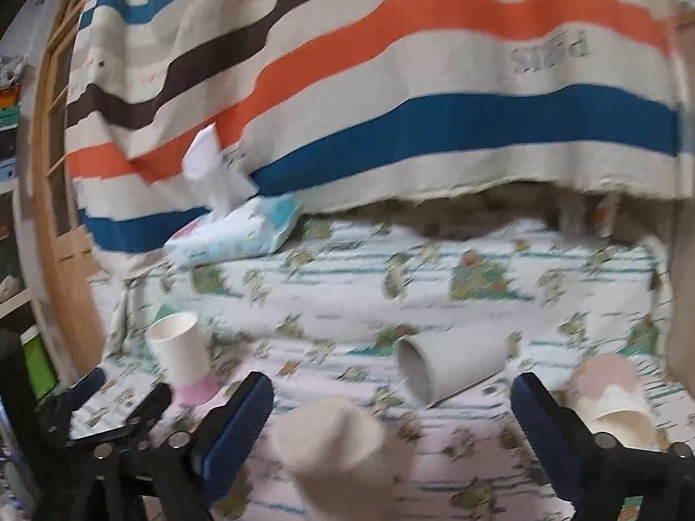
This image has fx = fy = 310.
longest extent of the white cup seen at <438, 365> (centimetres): 12.6
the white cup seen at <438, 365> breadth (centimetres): 6.6
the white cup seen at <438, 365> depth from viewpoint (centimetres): 29.1
